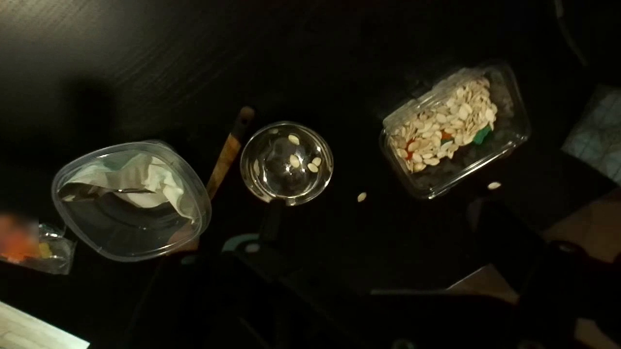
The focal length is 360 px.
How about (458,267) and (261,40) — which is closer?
(261,40)

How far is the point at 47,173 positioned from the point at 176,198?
0.587ft

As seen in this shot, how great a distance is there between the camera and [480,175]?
580mm

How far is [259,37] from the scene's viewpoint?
17.28 inches

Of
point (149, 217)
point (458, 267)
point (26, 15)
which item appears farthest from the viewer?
point (458, 267)

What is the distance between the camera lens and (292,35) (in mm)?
442

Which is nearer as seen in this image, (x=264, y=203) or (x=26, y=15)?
(x=26, y=15)

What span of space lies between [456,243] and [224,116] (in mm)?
467

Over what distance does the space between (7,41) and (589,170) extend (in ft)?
2.797

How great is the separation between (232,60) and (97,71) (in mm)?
164

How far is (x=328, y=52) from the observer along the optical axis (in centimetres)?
45.6

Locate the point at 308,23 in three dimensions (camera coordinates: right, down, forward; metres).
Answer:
(-0.005, -0.187, 0.437)

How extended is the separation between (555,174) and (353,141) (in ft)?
1.174

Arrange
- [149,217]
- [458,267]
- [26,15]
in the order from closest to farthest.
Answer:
1. [26,15]
2. [149,217]
3. [458,267]

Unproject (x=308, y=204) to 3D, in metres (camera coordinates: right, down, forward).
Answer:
(-0.007, 0.047, 0.572)

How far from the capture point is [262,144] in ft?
1.553

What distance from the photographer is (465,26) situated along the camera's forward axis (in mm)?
458

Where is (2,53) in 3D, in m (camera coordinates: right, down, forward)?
(-0.362, -0.143, 0.416)

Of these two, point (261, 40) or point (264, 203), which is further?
point (264, 203)

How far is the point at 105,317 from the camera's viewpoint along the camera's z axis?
2.095ft

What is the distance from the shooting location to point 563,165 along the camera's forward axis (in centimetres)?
58.9

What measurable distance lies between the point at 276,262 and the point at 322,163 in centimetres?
37.9

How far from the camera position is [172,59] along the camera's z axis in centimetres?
44.1
